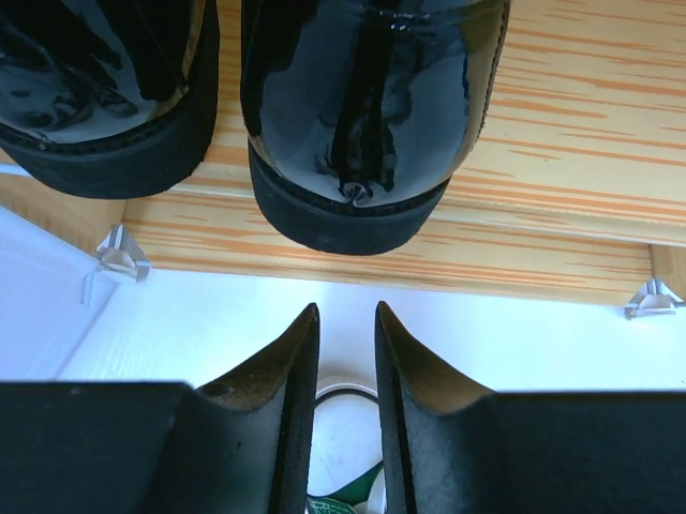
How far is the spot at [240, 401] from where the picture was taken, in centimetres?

6.8 centimetres

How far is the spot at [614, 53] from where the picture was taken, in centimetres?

20.4 centimetres

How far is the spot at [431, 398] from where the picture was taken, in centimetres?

6.9 centimetres

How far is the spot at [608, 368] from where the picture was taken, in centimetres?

32.3 centimetres

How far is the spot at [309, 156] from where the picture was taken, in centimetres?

10.8 centimetres

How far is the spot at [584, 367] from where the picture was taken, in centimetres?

32.1 centimetres

